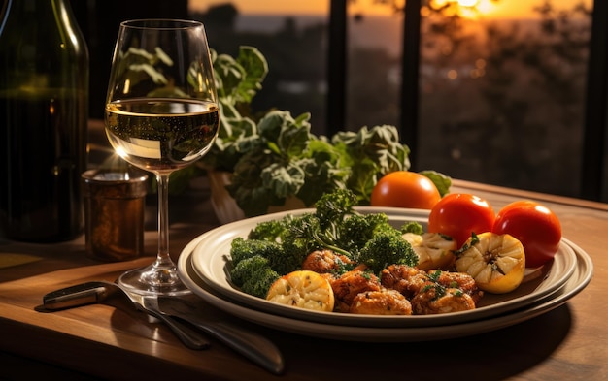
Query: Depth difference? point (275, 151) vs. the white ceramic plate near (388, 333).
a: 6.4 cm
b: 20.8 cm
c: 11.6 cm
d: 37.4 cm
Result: d
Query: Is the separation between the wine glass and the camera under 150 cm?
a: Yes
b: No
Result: a
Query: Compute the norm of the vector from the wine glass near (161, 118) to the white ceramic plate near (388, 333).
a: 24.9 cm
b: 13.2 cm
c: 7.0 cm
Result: a
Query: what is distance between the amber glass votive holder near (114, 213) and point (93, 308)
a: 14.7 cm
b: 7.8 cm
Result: a
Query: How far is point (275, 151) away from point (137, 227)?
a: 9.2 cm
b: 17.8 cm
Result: b
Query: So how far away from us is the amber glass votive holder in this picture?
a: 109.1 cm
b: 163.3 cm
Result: a
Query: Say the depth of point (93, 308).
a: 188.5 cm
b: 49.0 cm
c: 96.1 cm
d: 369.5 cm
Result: c
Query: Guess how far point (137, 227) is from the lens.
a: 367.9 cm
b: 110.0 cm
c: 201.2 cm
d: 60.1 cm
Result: b
